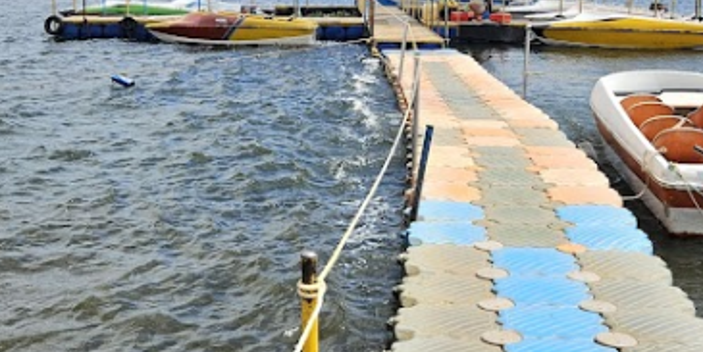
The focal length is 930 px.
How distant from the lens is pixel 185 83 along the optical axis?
27.3 metres

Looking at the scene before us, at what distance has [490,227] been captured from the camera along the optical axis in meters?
9.72

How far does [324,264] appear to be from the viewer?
10932 mm

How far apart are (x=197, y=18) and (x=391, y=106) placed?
1674 centimetres

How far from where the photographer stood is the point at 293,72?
98.9 feet

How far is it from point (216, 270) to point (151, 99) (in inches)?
563

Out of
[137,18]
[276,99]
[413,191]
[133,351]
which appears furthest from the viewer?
[137,18]

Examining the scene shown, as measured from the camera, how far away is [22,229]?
12.3m

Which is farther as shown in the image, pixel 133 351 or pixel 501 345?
pixel 133 351

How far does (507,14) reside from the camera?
39720 millimetres

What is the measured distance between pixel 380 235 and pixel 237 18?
2652cm

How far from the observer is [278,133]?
19.2 metres

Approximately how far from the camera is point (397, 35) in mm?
34743

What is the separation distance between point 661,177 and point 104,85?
18675mm

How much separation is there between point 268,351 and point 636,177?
688 cm

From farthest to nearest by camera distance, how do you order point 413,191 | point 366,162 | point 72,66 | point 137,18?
point 137,18 → point 72,66 → point 366,162 → point 413,191

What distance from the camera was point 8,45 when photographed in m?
38.8

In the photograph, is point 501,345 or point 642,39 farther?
point 642,39

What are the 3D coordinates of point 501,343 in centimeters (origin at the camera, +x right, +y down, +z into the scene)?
(110, 121, 688)

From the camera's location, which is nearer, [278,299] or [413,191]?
[278,299]

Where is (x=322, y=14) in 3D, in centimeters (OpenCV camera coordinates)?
(-147, -829, 4726)

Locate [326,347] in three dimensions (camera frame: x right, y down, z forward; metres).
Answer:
(-0.23, 1.56, 8.67)

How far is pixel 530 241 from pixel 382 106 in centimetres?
1387
